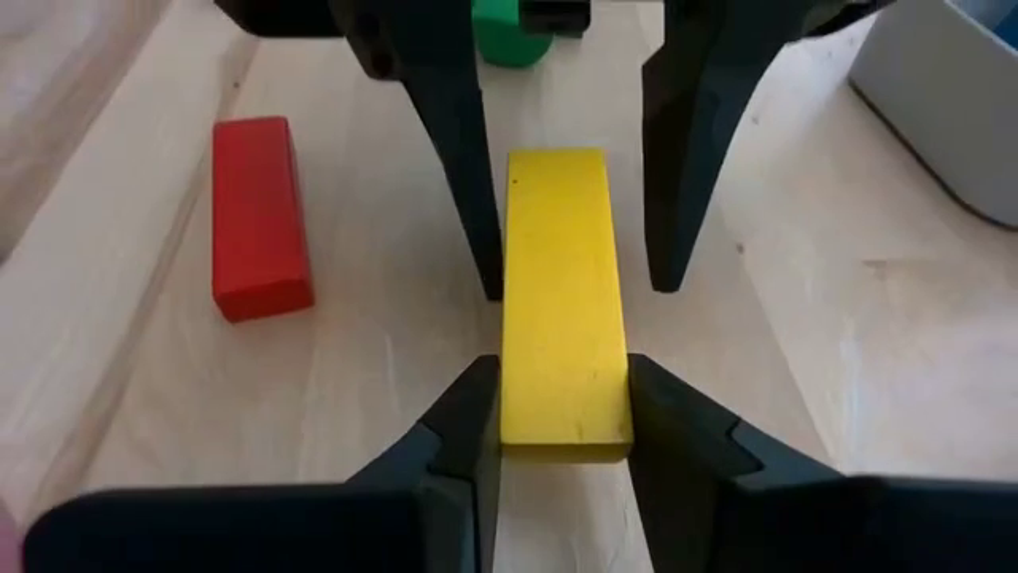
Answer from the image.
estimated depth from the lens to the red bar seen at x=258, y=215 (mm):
152
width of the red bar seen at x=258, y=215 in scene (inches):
1.0
